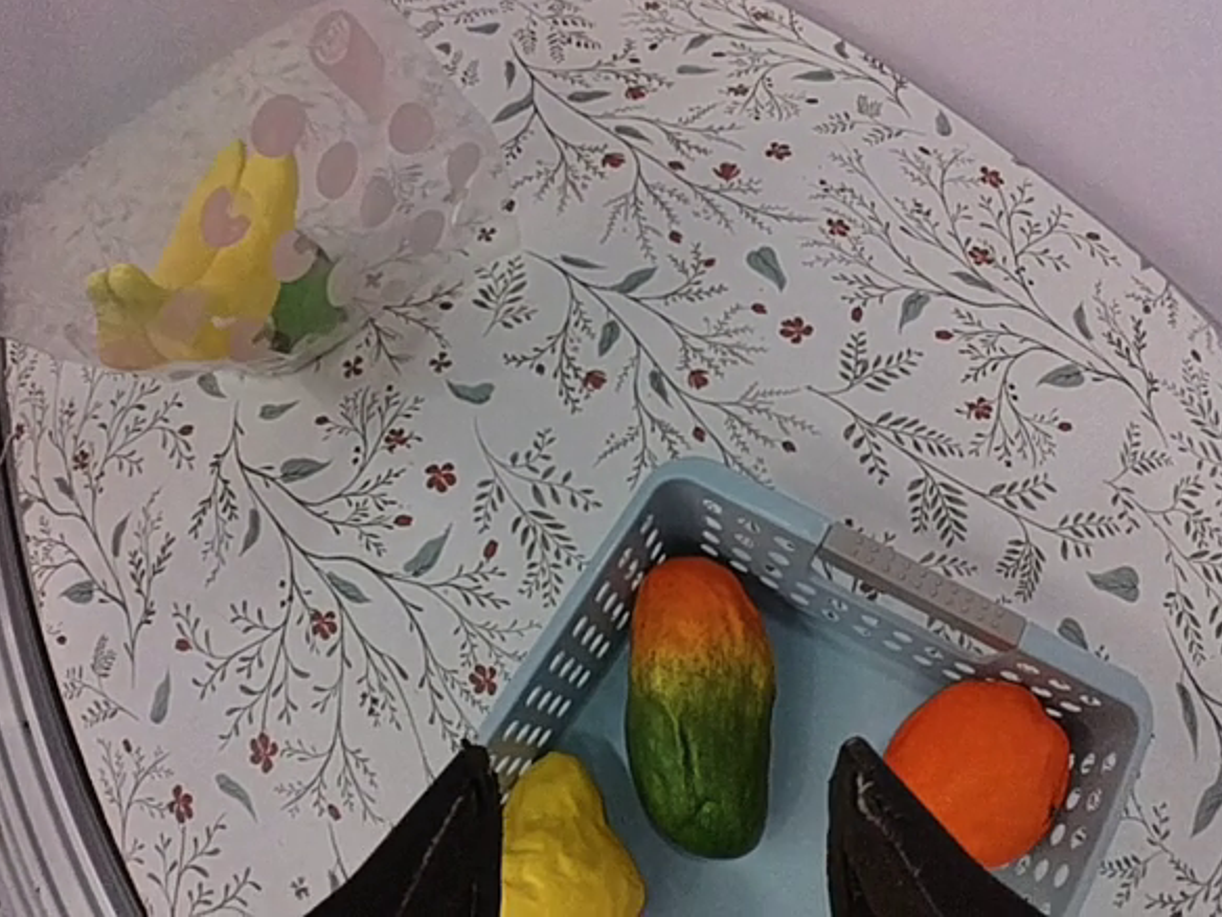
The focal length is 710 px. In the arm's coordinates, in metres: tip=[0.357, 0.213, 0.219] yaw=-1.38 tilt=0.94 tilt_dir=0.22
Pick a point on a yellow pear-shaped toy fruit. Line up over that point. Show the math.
Yellow pear-shaped toy fruit: at (568, 865)
Where the gripper would land: (681, 769)
Gap right in the picture: about -0.041 m
Gap up in the picture: about -0.036 m
Picture right, in the arm's axes = (cos(yaw), sin(yaw)) = (cos(-1.38), sin(-1.38)) = (0.190, -0.982)
Picture up, in the arm's axes = (-sin(yaw), cos(yaw)) = (0.982, 0.190)
Move = gap right * picture right + gap up * picture up = -0.041 * (0.190, -0.982) + (-0.036) * (0.982, 0.190) = (-0.043, 0.033) m
New position = tip + move = (0.357, 0.213) + (-0.043, 0.033) = (0.314, 0.246) m
Length of the move = sqrt((-0.043)^2 + 0.033^2) = 0.054 m
Lined up already (within 0.02 m)? 0.054 >= 0.02, so no
